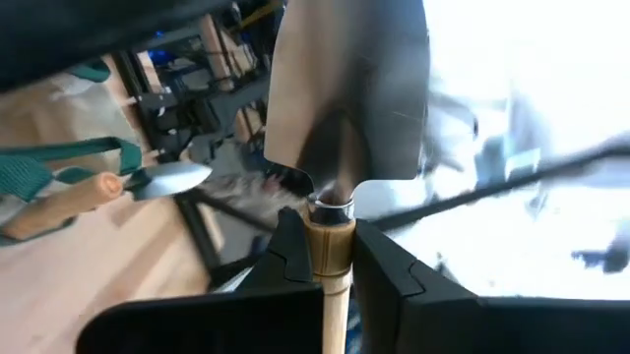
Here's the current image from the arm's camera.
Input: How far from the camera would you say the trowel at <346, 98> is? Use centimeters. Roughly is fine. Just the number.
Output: 10
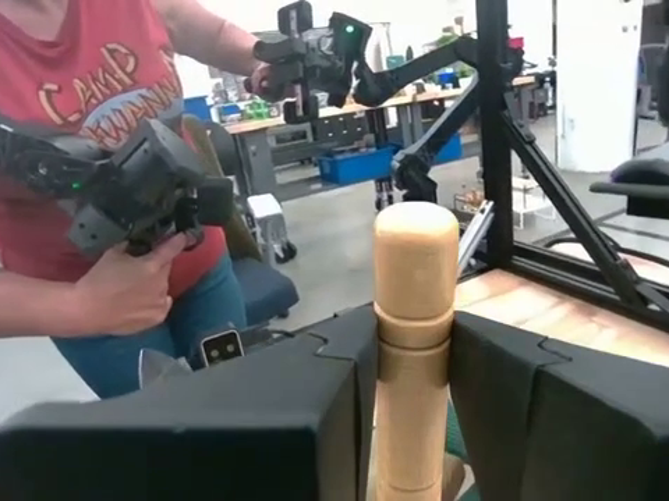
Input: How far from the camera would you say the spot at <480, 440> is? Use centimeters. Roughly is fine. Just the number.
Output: 8
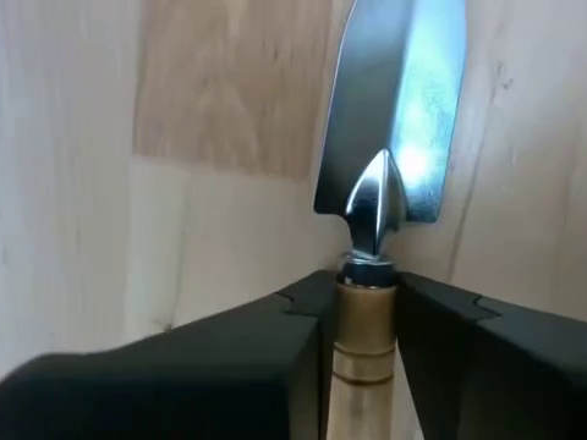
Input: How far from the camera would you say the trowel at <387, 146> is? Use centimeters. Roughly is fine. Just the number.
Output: 9
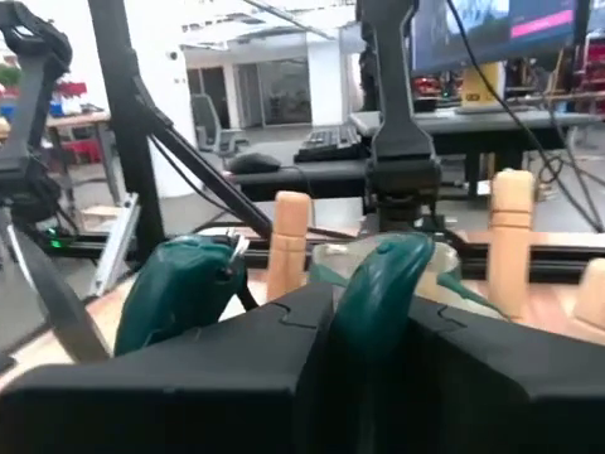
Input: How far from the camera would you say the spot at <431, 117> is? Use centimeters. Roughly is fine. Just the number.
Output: 94
